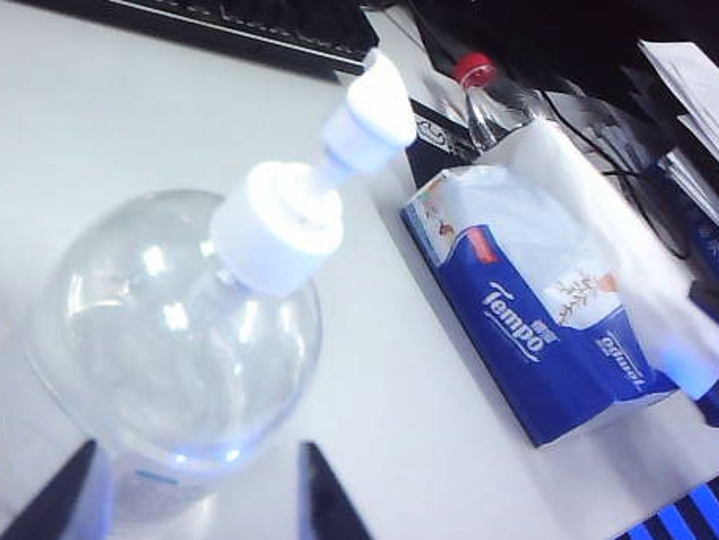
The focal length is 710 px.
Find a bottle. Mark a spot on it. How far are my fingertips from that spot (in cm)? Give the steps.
Where the fingertips would meet: pixel (200, 453), depth ≈ 9.5 cm
Bottle: pixel (167, 345), depth ≈ 18.4 cm
Forward = object depth - fingertip depth = 18.4 - 9.5 = 8.9 cm
Right of the fingertips ≈ -1.7 cm
Down from the fingertips ≈ 0.8 cm
Straight-line distance = sqrt(forward^2 + right^2 + down^2) = sqrt(8.9^2 + (-1.7)^2 + 0.8^2) = 9.1 cm
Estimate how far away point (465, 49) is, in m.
0.721
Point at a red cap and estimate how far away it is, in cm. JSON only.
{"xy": [475, 60], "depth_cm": 61.1}
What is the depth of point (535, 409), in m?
0.382
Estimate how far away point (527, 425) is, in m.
0.386
